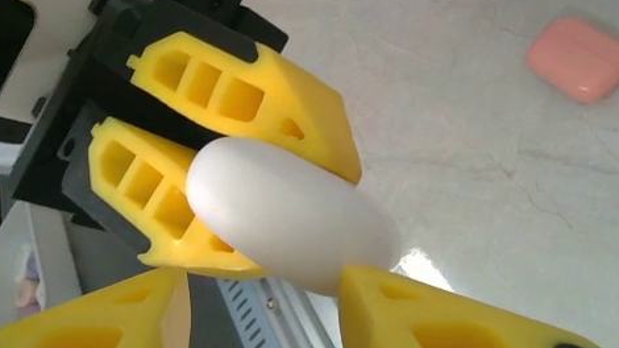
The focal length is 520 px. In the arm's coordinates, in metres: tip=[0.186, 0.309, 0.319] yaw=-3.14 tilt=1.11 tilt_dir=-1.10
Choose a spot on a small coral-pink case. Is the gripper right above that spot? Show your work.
Small coral-pink case: pixel (585, 62)
Spot straight below the gripper: (293, 296)
Gap right in the image ≈ 0.026 m
Gap up in the image ≈ 0.160 m
Image right, in the arm's axes = (cos(yaw), sin(yaw)) = (cos(-3.14), sin(-3.14)) = (-1.000, -0.002)
Image up, in the arm's axes = (-sin(yaw), cos(yaw)) = (0.002, -1.000)
Move = gap right × image right + gap up × image up = 0.026 × (-1.000, -0.002) + 0.160 × (0.002, -1.000) = (-0.026, -0.160) m
Goal = tip + move = (0.186, 0.309) + (-0.026, -0.160) = (0.160, 0.149) m
Length of the move = √((-0.026)² + (-0.160)²) = 0.162 m
Lined up (within 0.02 m)? 0.162 ≥ 0.02, so no
